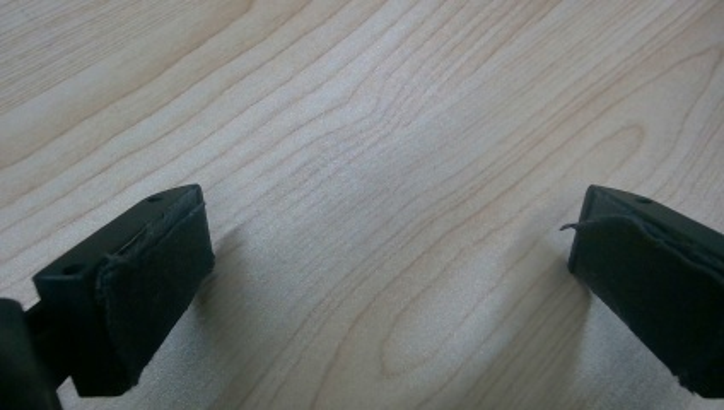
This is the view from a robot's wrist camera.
(1) I wonder if the surface at [528, 169] is further away from the camera than the surface at [431, 378]. Yes or no?
Solution: Yes.
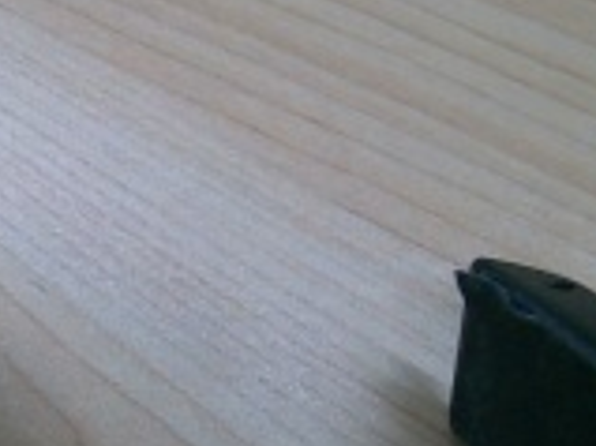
(2) I wonder if the surface at [196, 436] is further away from the camera than the surface at [541, 429]. Yes or no?
Solution: Yes.
